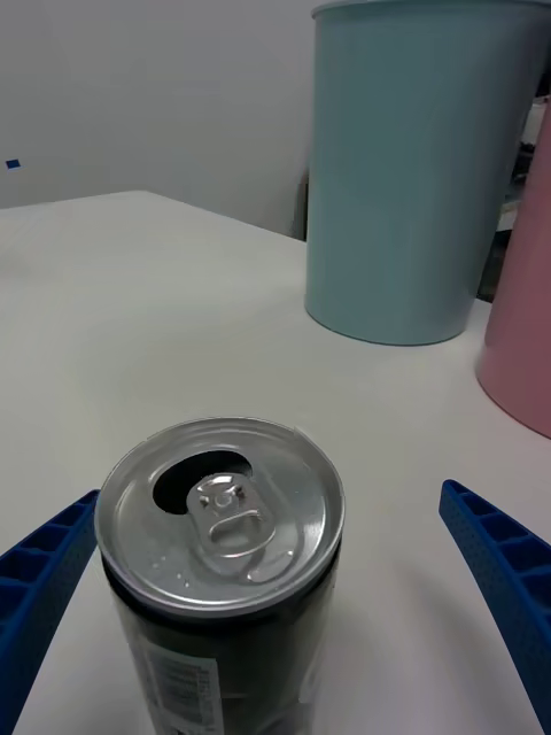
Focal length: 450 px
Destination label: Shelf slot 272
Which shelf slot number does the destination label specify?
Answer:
The destination label specifies shelf slot 272.
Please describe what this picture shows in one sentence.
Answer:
An opened beverage can stands on a white surface between two blue gripper fingers, with a light blue cylindrical container and a pink one behind it.
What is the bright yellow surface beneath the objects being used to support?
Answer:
The surface is white, not yellow; it supports a can and containers.
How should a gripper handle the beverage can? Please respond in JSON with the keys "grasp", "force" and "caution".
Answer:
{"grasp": "close the fingers on opposite sides of the can body", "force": "gentle, to avoid denting the thin metal", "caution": "keep the can upright, as it is open and may contain liquid"}
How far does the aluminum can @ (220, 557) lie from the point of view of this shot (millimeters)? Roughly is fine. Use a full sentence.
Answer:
The aluminum can @ (220, 557) sits 85 mm from the camera.
